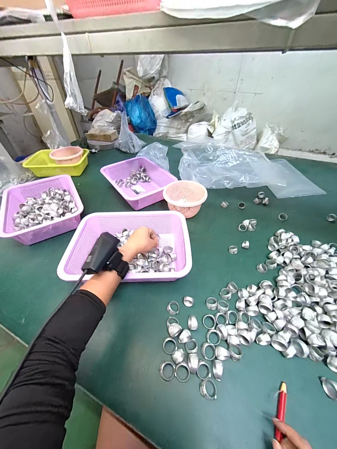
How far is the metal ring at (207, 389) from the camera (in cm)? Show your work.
Edges: (208, 378), (208, 399)
Real size ~ 3.6 cm
Size in the image = 399 - 378 = 21 px
Focal length ~ 170 px
Distance from the camera = focal length * real size / size in the image = 170 * 3.6 / 21 = 29.1 cm
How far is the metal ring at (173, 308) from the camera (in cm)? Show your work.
Edges: (173, 300), (173, 315)
Real size ~ 3.3 cm
Size in the image = 315 - 300 = 15 px
Distance from the camera = focal length * real size / size in the image = 170 * 3.3 / 15 = 37.4 cm
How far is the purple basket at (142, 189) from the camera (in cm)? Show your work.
Edges: (100, 170), (177, 179)
Real size ~ 33.1 cm
Size in the image = sqrt((177 - 100)**2 + (179 - 170)**2) = 78 px
Distance from the camera = focal length * real size / size in the image = 170 * 33.1 / 78 = 72.1 cm
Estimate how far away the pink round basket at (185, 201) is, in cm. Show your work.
Edges: (163, 196), (207, 196)
Real size ~ 16.1 cm
Size in the image = 207 - 163 = 44 px
Distance from the camera = focal length * real size / size in the image = 170 * 16.1 / 44 = 62.2 cm
